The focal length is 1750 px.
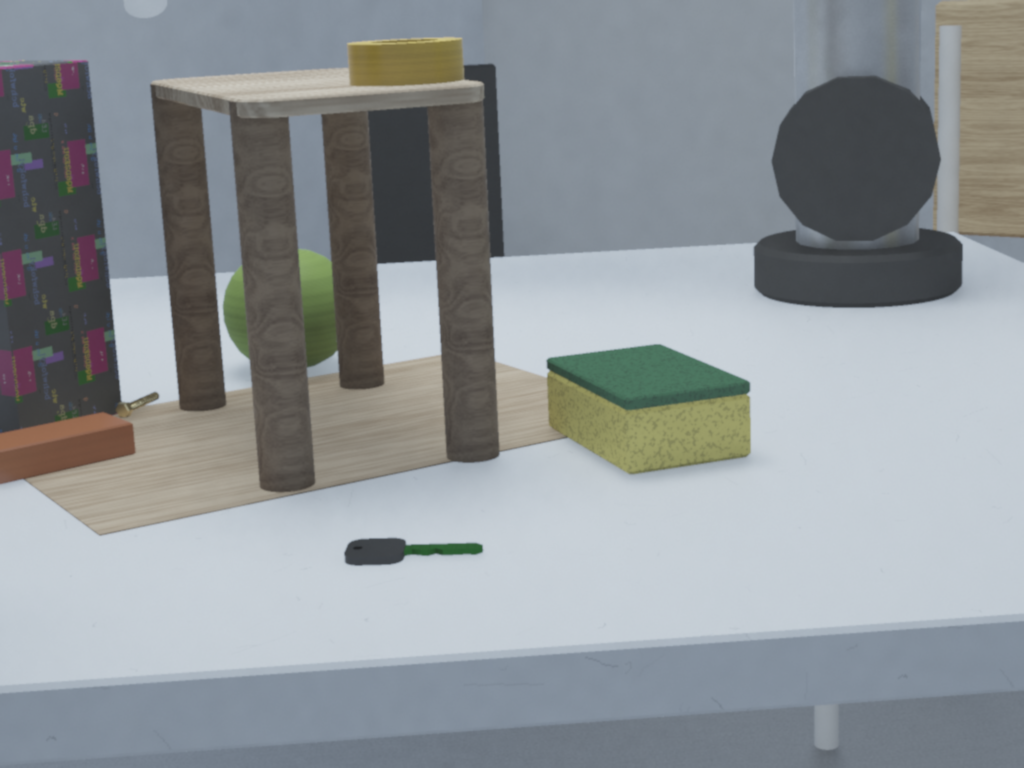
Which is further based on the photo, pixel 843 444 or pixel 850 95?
pixel 850 95

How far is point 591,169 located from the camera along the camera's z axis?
15.957 feet

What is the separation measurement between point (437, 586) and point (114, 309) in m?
0.671

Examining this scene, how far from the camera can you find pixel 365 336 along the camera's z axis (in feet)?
3.219

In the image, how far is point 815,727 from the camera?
2067 mm

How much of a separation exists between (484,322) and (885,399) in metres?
0.234

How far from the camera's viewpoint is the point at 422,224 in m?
3.917

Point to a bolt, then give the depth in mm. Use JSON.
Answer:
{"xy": [135, 404], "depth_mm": 955}

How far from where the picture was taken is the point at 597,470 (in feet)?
2.662

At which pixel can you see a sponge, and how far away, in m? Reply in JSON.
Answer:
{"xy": [649, 407], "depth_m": 0.794}

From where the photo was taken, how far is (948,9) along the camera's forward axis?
218.7 cm

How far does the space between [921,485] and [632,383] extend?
0.140m

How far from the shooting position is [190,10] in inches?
157.91

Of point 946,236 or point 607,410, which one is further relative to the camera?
point 946,236

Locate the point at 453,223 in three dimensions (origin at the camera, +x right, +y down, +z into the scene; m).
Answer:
(-0.027, -0.074, 0.804)

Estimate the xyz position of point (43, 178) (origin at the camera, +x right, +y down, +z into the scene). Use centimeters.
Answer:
(-24.1, -10.6, 89.7)

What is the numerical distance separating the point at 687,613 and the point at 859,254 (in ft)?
1.886

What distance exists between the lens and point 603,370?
84.5 centimetres

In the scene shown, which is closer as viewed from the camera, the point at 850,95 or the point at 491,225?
the point at 850,95
